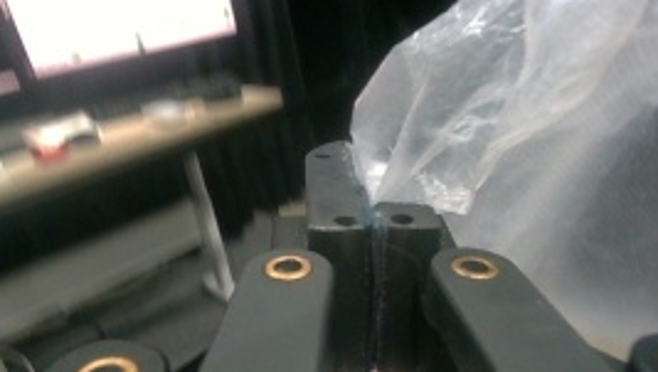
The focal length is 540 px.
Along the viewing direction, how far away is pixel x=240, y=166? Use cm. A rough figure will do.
Pixel x=240, y=166 is at a depth of 226 cm.

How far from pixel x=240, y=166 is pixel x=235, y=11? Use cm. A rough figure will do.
From pixel x=235, y=11 to pixel x=240, y=166 it is 75 cm.

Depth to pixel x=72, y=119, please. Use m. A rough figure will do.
Seen from the camera, pixel x=72, y=119 lies at a depth of 1.48 m.

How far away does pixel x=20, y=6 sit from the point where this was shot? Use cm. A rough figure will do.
Pixel x=20, y=6 is at a depth of 134 cm.

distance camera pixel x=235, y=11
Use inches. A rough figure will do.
From the lens, pixel x=235, y=11 is about 66 in away.

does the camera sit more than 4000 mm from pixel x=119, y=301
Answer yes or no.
No.

